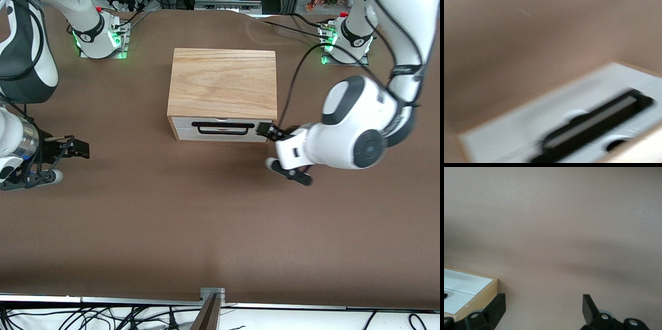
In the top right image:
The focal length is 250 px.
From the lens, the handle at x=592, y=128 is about 34.7 cm away.
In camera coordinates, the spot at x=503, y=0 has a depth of 38.0 cm.
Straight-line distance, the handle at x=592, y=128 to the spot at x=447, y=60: 23.1 cm.
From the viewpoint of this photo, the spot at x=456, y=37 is 36.1 cm away.
